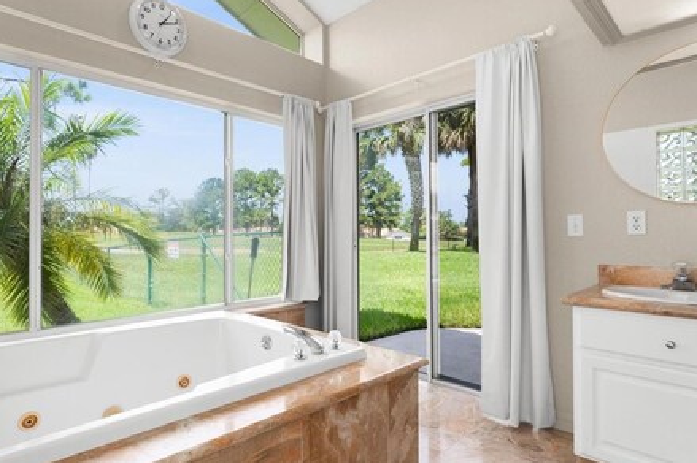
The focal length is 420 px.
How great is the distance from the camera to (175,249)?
2854mm

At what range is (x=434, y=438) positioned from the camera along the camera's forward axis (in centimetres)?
230

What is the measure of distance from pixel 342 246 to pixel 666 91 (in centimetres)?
222

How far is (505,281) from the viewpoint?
8.29 feet

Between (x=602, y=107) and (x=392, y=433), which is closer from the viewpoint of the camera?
(x=392, y=433)

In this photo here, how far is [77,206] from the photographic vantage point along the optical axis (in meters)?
2.36

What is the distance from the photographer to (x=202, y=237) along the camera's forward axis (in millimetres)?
3051

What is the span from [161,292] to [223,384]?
1646 millimetres

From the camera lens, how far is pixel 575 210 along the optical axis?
2412mm

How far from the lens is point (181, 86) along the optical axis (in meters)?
2.76

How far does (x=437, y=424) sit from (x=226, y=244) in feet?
6.24

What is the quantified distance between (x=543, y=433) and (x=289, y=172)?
2396 mm

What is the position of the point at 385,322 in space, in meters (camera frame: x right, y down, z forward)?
(0.28, 0.77, 3.60)

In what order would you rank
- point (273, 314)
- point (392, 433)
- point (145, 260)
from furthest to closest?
point (273, 314)
point (145, 260)
point (392, 433)

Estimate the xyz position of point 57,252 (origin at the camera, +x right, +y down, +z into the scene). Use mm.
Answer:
(-1703, 125, 2294)

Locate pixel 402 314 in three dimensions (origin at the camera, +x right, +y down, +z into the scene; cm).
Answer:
(41, 67, 347)

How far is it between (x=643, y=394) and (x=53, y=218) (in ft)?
9.69

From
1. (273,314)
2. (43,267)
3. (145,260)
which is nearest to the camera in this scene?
(43,267)

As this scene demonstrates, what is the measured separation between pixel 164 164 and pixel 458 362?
2485 mm

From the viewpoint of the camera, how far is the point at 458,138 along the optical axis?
9.93 ft

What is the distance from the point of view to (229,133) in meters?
3.18

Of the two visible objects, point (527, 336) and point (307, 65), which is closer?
point (527, 336)

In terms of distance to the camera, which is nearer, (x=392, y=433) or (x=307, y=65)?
(x=392, y=433)
